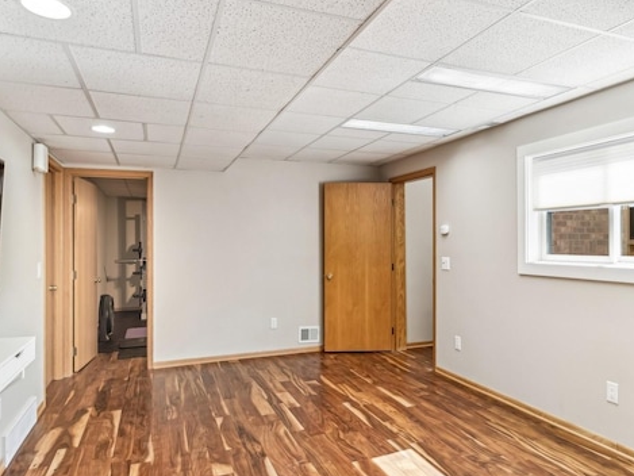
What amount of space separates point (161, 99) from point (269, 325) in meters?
3.09

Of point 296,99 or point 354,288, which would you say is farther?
point 354,288

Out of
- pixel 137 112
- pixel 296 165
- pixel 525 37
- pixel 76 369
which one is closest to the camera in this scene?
pixel 525 37

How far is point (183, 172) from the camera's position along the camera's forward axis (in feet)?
15.9

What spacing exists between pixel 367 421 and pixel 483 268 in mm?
1699

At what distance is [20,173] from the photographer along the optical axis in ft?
10.1

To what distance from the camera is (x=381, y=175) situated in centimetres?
555

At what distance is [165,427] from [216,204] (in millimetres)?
2602

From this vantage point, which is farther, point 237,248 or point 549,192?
point 237,248

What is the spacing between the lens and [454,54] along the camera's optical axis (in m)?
2.19

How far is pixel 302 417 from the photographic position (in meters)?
3.18

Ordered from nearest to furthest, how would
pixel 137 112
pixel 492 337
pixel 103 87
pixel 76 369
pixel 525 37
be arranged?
pixel 525 37
pixel 103 87
pixel 137 112
pixel 492 337
pixel 76 369

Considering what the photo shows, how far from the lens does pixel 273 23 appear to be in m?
1.82

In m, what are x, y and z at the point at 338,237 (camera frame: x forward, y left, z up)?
(5.19, -0.26, 0.00)

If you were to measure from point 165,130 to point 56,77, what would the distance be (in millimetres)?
1063

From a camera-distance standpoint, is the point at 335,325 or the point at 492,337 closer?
the point at 492,337

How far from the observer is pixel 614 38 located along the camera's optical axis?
6.73 ft

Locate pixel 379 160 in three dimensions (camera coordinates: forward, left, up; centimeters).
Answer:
(515, -74, 93)

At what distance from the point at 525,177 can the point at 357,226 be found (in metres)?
2.20

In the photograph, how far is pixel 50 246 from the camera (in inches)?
163

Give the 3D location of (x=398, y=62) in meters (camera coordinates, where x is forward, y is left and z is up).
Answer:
(2.28, -0.42, 0.92)

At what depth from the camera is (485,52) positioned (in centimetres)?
217

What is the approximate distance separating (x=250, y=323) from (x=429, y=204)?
108 inches
